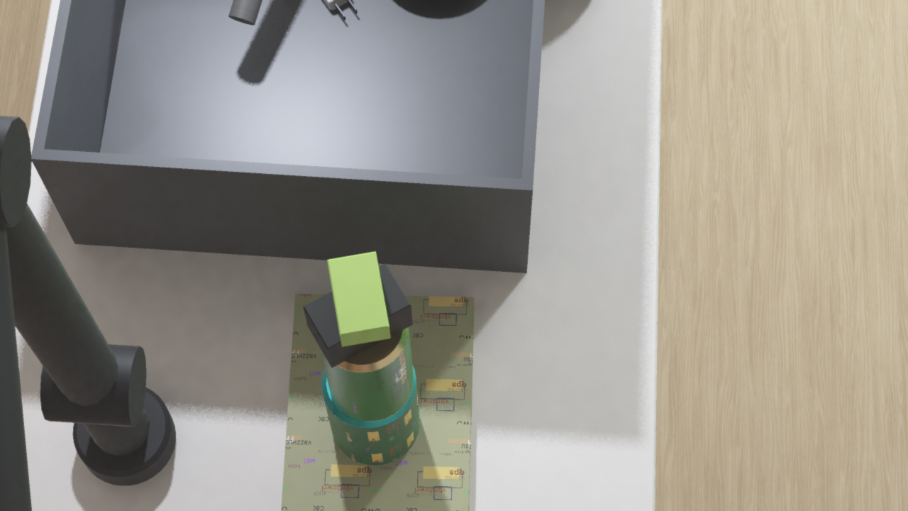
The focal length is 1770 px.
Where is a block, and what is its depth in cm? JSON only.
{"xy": [359, 299], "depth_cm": 120.8}
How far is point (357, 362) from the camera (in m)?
1.26
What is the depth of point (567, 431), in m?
1.49
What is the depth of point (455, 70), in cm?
162.5
